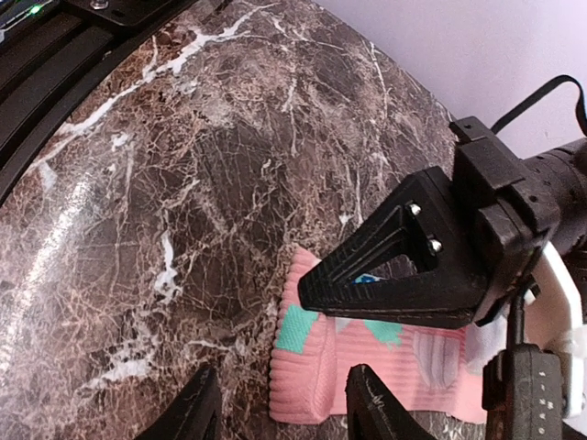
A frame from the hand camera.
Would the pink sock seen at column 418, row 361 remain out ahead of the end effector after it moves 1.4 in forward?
Yes.
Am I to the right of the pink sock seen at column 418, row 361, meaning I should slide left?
No.
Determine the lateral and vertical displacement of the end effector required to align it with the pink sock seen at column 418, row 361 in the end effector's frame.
Right 3.3 in, down 2.6 in.
